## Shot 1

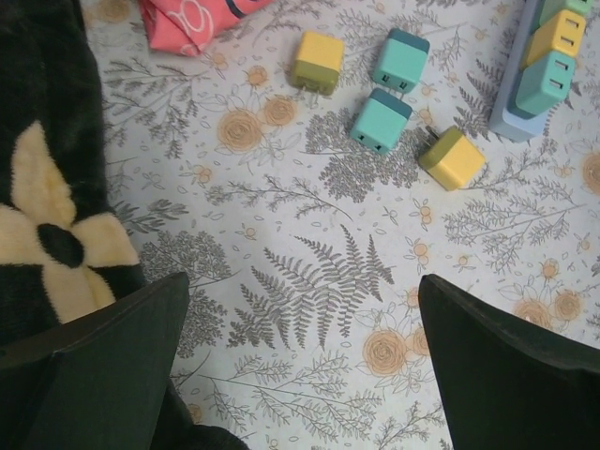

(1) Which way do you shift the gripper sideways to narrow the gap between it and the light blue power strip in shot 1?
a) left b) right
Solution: b
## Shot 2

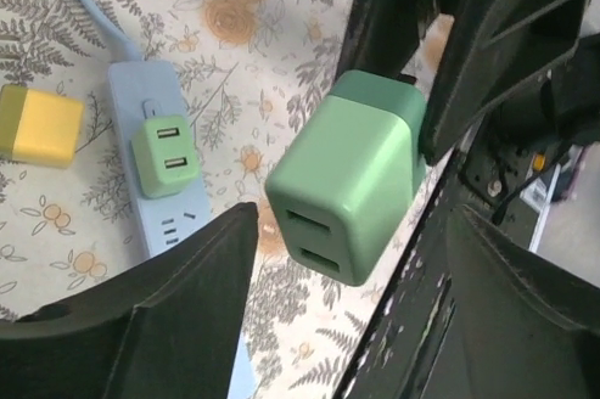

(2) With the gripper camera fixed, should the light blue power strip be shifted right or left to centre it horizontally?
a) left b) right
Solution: b
